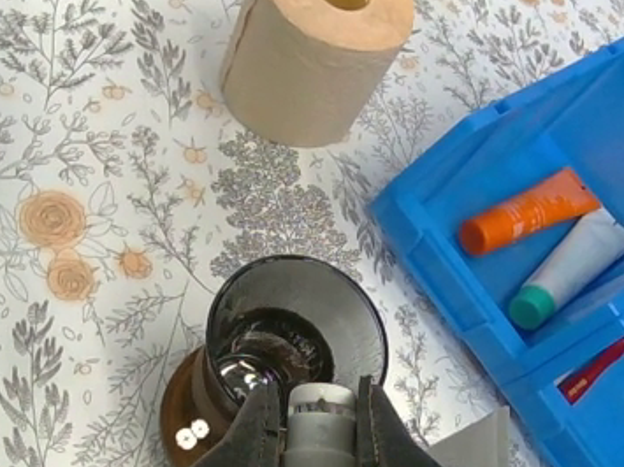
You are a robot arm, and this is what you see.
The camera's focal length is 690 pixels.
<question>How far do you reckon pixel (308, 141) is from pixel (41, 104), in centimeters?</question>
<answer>18.1 cm.</answer>
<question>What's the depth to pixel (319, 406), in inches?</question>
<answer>4.9 in.</answer>
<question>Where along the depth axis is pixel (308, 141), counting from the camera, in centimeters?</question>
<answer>51.3 cm.</answer>
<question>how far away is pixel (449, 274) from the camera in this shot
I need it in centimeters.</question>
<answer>44.7 cm.</answer>
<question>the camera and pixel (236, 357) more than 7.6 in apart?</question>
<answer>Yes.</answer>
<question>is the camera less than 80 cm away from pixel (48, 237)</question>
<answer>Yes.</answer>
